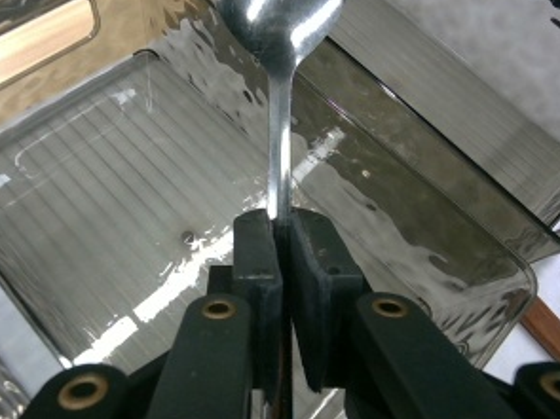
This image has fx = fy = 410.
> What's the distance from my viewpoint to the spoon at (x=280, y=101)?
9.1 cm
> Estimate depth: the spot at pixel (x=410, y=50).
33.0 cm
> So how far is the spot at pixel (x=8, y=201) from the spoon at (x=280, y=101)?
20.4 cm
> How much distance lies between the spot at pixel (x=69, y=160) and the spot at pixel (x=137, y=114), point to point?
5.2 cm
